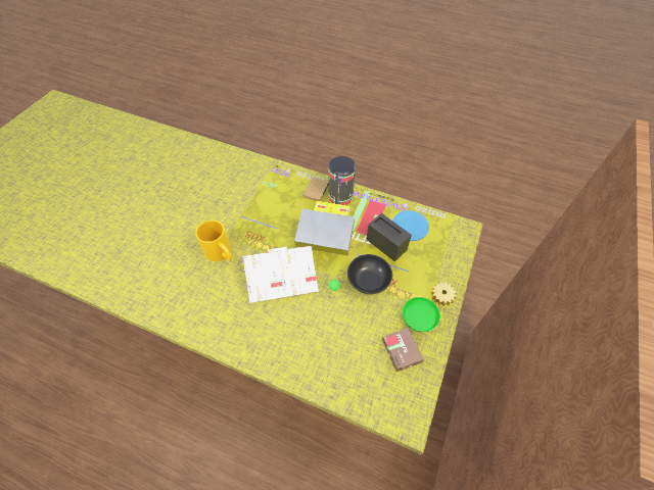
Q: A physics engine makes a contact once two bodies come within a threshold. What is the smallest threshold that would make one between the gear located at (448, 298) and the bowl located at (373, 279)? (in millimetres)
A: 95 millimeters
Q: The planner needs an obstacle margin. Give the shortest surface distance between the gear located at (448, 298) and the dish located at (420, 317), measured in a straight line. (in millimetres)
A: 13 millimeters
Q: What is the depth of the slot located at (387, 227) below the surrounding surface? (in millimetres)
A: 7 millimeters
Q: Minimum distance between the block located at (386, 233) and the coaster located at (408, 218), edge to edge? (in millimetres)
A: 17 millimeters
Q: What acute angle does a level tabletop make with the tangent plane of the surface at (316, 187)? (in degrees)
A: 0°
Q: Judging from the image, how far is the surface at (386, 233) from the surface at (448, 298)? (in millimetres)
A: 201 millimeters
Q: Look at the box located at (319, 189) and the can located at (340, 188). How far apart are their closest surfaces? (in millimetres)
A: 12 millimeters
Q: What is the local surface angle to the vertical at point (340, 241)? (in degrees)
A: 75°
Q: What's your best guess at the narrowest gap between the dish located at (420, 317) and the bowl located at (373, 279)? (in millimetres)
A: 52 millimeters
